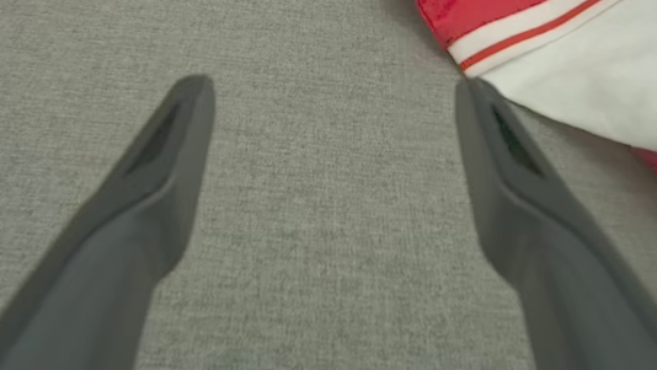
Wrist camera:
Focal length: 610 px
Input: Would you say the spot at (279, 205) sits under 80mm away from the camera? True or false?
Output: false
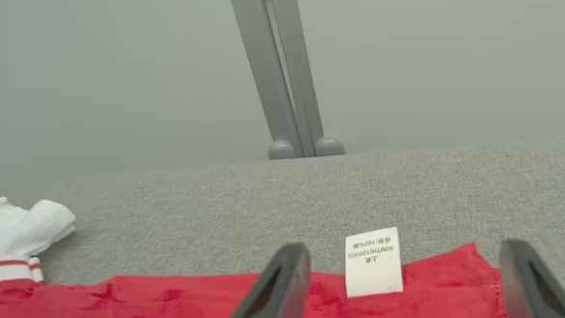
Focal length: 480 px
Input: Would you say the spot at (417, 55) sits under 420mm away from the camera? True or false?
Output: false
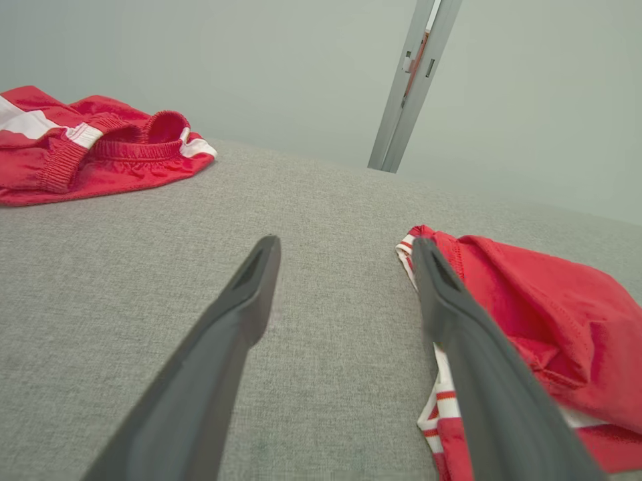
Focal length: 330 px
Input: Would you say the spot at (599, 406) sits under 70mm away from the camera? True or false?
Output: false
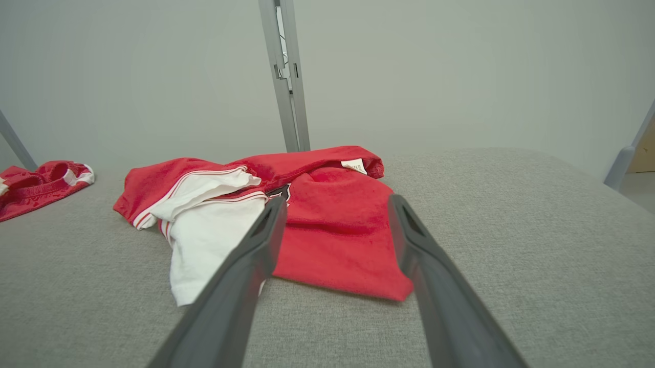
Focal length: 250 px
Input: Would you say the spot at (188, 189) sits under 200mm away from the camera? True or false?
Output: false
